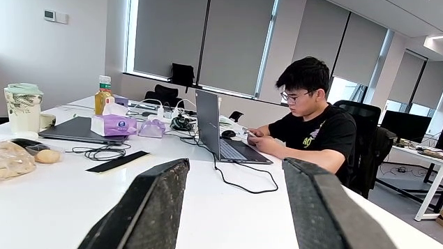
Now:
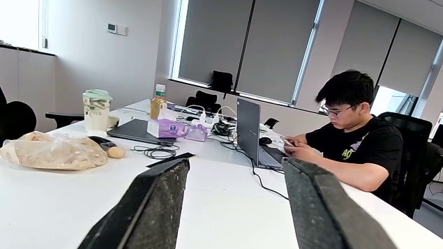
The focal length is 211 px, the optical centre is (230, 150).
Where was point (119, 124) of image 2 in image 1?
[56, 123]
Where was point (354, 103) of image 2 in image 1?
[311, 89]
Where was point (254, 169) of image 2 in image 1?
[216, 163]
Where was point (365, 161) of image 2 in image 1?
[324, 148]
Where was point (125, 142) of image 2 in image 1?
[62, 144]
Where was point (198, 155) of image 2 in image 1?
[154, 153]
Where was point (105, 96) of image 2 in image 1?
[33, 90]
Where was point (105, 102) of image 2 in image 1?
[34, 98]
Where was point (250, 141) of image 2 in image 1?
[211, 134]
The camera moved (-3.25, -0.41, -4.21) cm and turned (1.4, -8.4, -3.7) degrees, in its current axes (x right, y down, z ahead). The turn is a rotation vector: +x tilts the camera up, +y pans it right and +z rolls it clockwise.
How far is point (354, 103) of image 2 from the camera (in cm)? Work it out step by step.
Same point in image 1: (311, 89)
Lens distortion: small
With the camera's turn undone = (311, 89) rotated by (-1.4, 8.4, 3.7) degrees = (352, 97)
Disparity in y = 97 - 103 = -6 px, too small to triangulate
Depth by eye: about 93.2 cm
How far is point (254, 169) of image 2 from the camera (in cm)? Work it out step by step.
Same point in image 1: (216, 163)
Lens distortion: small
With the camera's turn undone = (216, 163) rotated by (-1.4, 8.4, 3.7) degrees = (246, 168)
Disparity in x = 246 - 254 = -8 px, too small to triangulate
Depth by eye: about 79.2 cm
